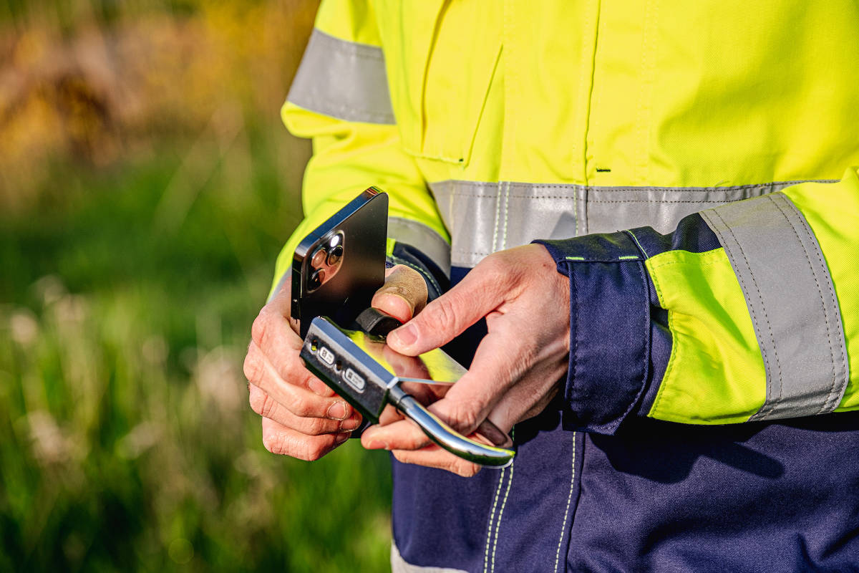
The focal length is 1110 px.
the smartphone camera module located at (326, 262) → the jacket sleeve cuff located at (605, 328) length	0.176 meters
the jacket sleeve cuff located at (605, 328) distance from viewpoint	0.667 meters
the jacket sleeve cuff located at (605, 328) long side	0.120 meters
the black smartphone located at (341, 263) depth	0.703 meters
